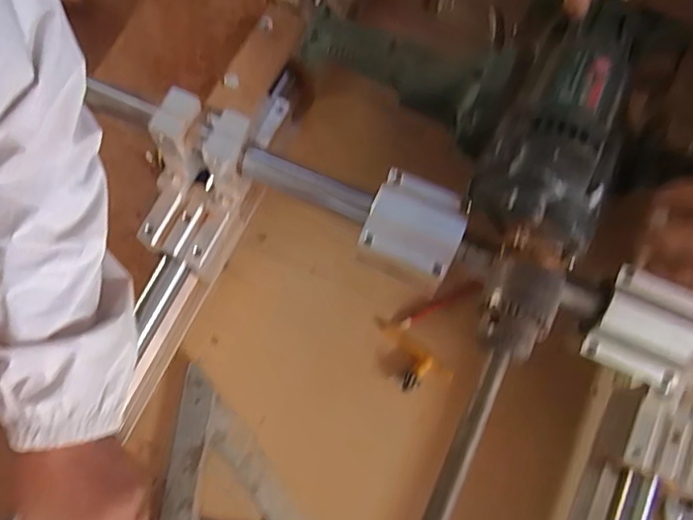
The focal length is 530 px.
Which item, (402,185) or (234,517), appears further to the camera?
(234,517)

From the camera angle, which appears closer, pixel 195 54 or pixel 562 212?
pixel 562 212

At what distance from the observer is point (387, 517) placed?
0.486m

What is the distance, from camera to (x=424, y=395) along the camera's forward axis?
1.727 feet

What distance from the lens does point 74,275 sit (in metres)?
0.367

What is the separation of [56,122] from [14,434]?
224 mm

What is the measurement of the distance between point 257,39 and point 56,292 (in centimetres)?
33.6

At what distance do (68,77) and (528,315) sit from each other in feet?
1.057

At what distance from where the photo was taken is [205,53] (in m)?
0.617

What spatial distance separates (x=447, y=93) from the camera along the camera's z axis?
0.418m

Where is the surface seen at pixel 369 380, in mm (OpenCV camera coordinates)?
(23, 126, 538)

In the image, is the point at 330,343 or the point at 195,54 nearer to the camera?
the point at 330,343

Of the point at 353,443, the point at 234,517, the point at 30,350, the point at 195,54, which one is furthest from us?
the point at 195,54

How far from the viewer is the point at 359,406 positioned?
0.533m

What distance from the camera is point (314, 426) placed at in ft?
1.737

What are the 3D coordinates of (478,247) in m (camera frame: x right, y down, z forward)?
(0.102, -0.009, 0.419)

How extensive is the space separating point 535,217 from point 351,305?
0.234 meters

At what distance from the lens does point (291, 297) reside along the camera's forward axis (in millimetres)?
559

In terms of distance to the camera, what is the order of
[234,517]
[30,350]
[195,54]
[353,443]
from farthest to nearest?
[195,54] → [353,443] → [234,517] → [30,350]

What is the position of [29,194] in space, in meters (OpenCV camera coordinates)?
(-0.201, -0.041, 0.328)

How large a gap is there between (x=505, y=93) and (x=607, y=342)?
0.658 ft

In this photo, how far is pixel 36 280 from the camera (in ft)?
1.154

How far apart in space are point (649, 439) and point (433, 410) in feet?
0.604
